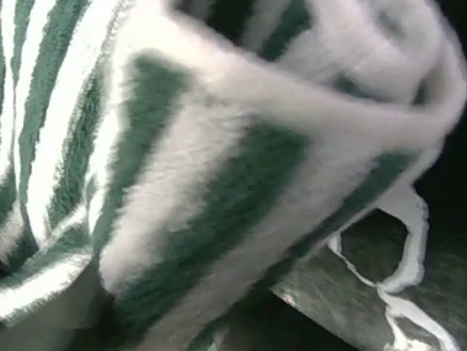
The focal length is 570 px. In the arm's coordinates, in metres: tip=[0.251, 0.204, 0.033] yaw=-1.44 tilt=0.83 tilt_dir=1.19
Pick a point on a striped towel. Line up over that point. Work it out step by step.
Striped towel: pixel (285, 92)
Spot straight below the gripper: (225, 223)
Offset right in the picture ≈ 0.052 m
Offset up in the picture ≈ 0.067 m
Picture right, in the arm's axes = (cos(yaw), sin(yaw)) = (cos(-1.44), sin(-1.44)) = (0.130, -0.991)
Picture up, in the arm's axes = (-sin(yaw), cos(yaw)) = (0.991, 0.130)
Move = offset right × picture right + offset up × picture up = 0.052 × (0.130, -0.991) + 0.067 × (0.991, 0.130) = (0.073, -0.043) m
Goal = tip + move = (0.251, 0.204) + (0.073, -0.043) = (0.324, 0.161) m
Distance to move = √(0.073² + (-0.043)²) = 0.085 m
Lined up before moving (within 0.02 m)? 0.085 ≥ 0.02, so no
